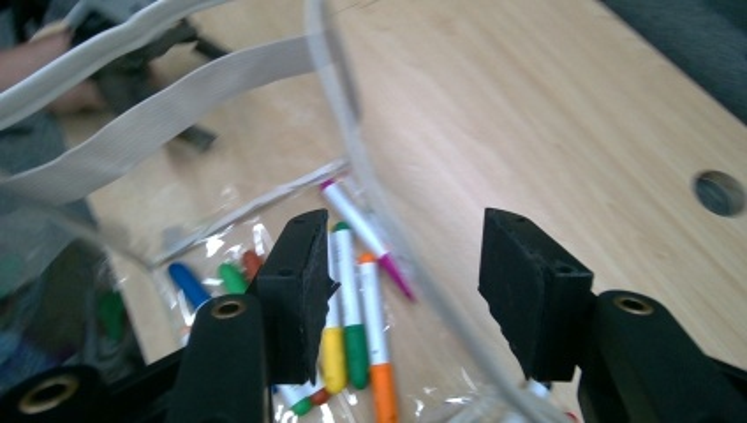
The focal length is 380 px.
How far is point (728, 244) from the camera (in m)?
0.346
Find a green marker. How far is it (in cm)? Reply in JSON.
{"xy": [353, 330], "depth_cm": 29.7}
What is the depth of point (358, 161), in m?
0.372
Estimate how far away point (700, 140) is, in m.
0.388
